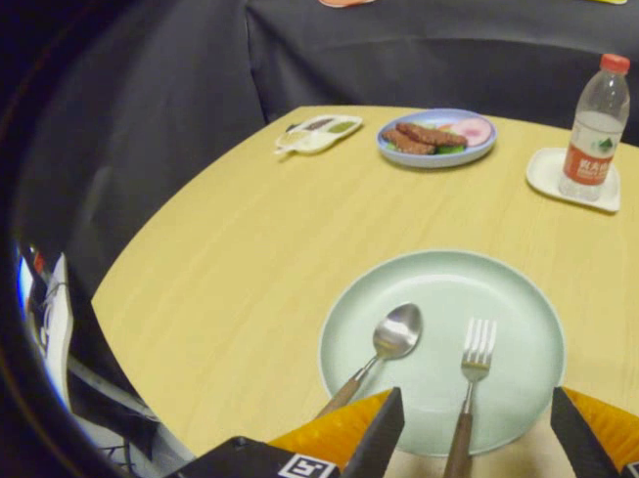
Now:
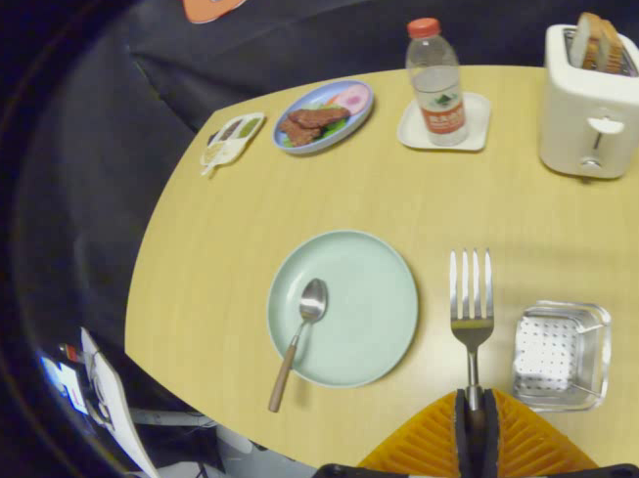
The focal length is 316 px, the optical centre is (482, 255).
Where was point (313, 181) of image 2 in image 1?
[418, 196]
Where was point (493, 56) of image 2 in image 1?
hidden
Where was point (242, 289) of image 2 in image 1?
[278, 291]
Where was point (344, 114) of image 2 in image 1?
[463, 142]
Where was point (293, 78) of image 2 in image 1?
[395, 99]
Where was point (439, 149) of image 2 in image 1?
[569, 200]
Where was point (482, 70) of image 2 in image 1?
hidden
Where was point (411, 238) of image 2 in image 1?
[544, 284]
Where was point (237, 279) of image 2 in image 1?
[275, 276]
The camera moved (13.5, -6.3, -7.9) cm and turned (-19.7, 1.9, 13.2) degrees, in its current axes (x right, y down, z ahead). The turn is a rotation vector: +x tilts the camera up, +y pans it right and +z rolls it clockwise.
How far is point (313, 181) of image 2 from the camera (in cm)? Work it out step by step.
Same point in image 1: (418, 196)
Lens distortion: too large to triangulate
Depth ≈ 43.4 cm
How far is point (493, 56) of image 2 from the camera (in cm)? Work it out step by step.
Same point in image 1: hidden, so can't triangulate
Depth ≈ 56.9 cm
